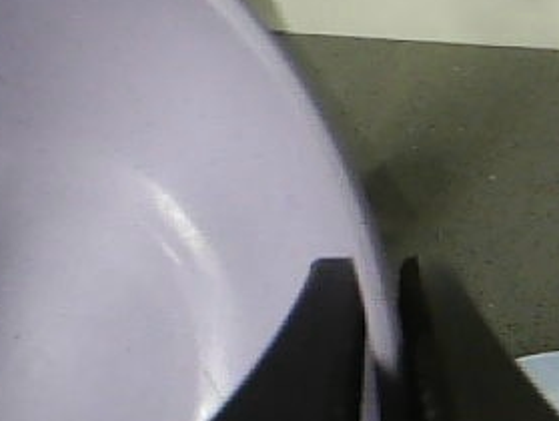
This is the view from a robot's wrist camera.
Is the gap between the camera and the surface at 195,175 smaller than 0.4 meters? yes
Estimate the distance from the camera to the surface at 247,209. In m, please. approximately 0.153 meters
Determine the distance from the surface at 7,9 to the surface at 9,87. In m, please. approximately 0.017 meters
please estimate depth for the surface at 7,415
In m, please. approximately 0.171 meters
